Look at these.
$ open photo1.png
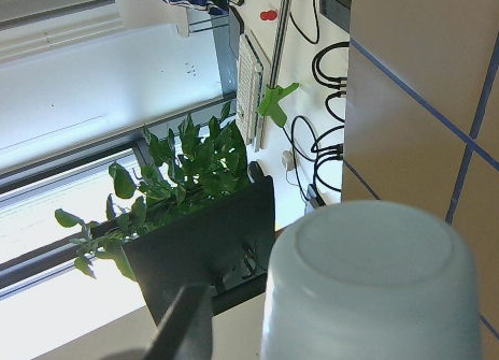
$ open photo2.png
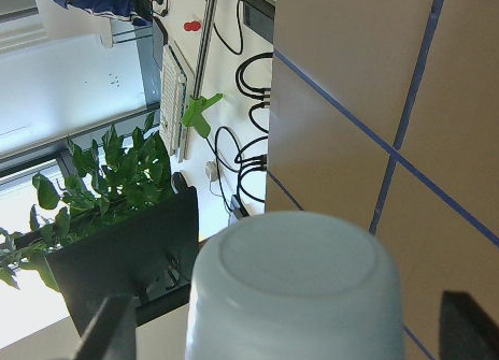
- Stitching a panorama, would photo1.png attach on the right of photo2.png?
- no
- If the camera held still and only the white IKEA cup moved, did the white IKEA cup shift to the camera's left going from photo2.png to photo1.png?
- no
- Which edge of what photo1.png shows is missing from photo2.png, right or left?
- left
